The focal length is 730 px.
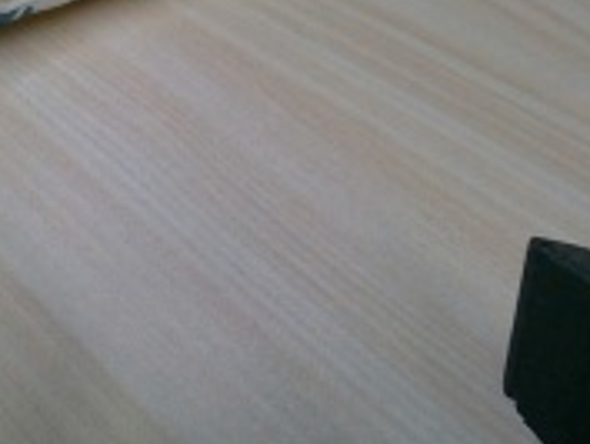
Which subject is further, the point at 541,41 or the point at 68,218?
the point at 541,41

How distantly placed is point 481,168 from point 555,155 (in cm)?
1.8

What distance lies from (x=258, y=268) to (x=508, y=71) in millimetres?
86

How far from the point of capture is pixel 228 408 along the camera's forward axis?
13.1cm

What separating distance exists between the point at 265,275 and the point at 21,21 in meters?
0.10

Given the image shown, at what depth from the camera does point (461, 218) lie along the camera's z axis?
6.40 inches

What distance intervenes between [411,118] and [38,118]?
0.287 feet

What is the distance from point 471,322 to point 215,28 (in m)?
0.10

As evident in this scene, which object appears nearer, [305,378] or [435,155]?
[305,378]

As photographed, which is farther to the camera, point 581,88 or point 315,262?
point 581,88

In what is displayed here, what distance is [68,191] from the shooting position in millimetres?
152

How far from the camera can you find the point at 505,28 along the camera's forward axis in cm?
20.0

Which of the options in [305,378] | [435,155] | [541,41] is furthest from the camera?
[541,41]

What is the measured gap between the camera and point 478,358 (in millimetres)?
144

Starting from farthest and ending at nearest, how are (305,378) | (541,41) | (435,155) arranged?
(541,41) > (435,155) > (305,378)

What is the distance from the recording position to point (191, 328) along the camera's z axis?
13.8 centimetres

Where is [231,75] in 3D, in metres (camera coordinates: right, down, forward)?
(-0.016, -0.036, 0.178)

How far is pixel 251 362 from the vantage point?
13.6cm

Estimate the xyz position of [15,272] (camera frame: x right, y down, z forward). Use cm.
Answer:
(-5.6, 1.0, 13.9)

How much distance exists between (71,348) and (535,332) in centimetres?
8.0

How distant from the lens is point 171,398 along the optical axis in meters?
0.13

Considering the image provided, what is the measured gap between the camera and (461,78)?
0.19m

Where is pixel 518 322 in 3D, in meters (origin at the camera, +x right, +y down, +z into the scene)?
(0.028, 0.013, 0.102)
